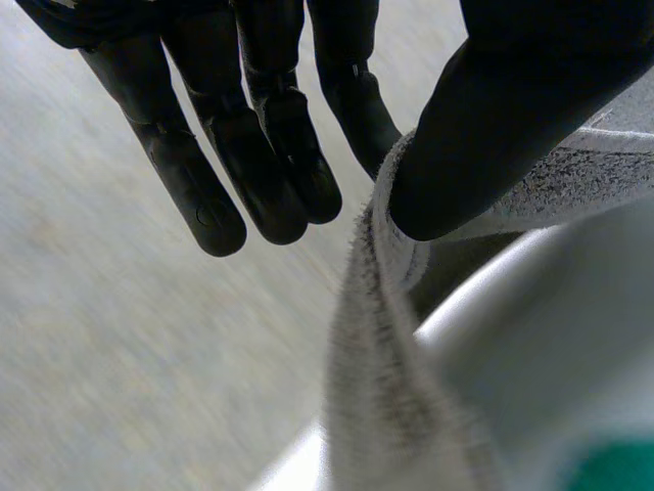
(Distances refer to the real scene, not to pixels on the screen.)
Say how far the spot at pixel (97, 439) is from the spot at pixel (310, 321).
About 28.7 centimeters.
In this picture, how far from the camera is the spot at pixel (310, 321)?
About 56.4 centimeters.
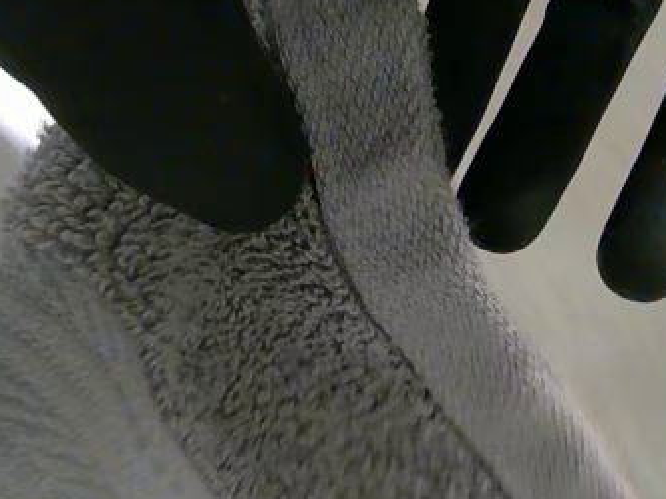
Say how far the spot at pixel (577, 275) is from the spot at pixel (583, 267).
About 0.9 centimeters.
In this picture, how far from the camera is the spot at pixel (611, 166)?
About 72.0 centimeters.
